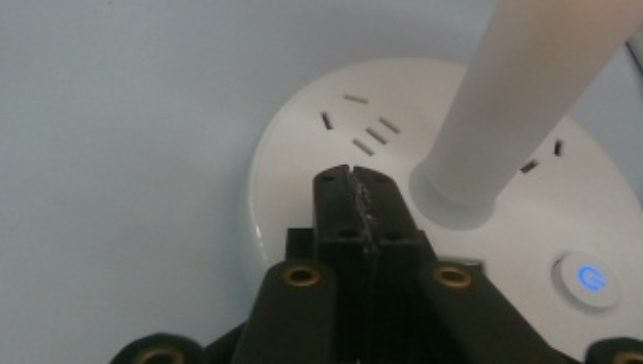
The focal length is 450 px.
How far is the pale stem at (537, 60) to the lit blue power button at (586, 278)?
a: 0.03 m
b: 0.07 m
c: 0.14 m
b
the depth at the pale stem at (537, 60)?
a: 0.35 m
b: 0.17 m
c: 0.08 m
c
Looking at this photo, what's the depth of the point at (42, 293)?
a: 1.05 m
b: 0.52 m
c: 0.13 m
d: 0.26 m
c
